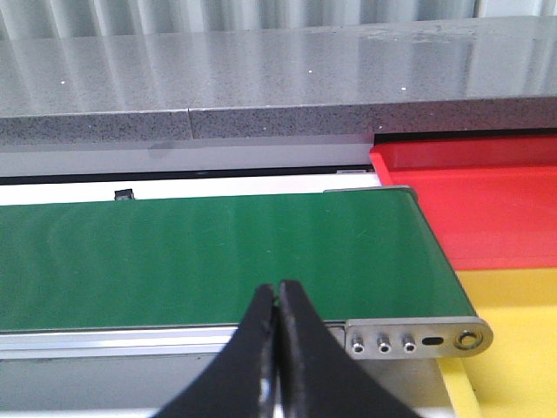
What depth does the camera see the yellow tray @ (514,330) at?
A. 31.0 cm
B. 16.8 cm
A
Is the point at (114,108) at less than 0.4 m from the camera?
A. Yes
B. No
B
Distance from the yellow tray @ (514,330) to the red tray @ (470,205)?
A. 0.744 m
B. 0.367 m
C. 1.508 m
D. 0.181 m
D
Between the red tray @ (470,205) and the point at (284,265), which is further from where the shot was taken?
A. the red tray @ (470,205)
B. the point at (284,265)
A
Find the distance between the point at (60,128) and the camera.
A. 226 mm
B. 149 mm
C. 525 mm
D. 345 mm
C
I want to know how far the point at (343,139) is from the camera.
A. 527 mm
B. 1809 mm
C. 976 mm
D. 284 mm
A
